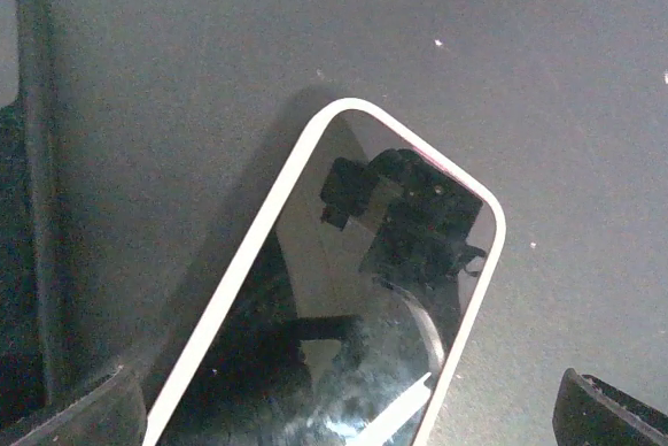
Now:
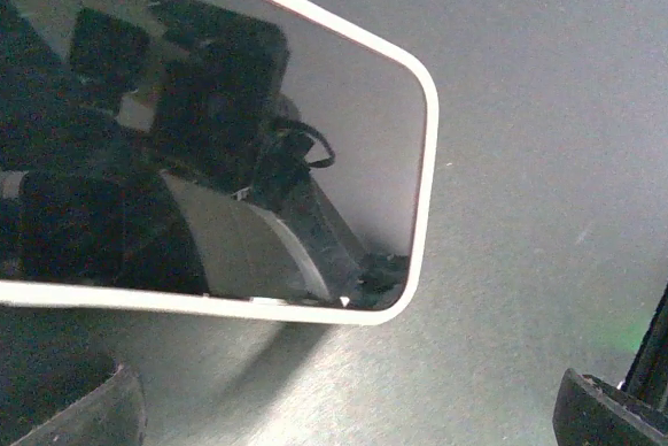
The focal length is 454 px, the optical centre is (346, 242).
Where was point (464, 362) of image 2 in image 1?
out of view
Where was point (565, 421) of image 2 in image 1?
on the gripper
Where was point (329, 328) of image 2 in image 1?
hidden
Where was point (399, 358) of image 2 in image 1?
out of view
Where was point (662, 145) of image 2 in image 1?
out of view
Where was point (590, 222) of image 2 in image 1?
out of view
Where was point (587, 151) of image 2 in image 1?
out of view
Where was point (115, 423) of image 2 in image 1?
on the gripper
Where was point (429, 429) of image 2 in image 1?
out of view
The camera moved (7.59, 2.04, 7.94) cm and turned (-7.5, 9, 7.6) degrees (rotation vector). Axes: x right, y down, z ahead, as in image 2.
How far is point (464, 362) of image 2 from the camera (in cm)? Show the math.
Same point in image 1: out of view, so can't triangulate
Estimated depth ~ 15.3 cm
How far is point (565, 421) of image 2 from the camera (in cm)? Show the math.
Same point in image 1: it moves with the camera, so can't triangulate
Estimated depth ~ 9.1 cm
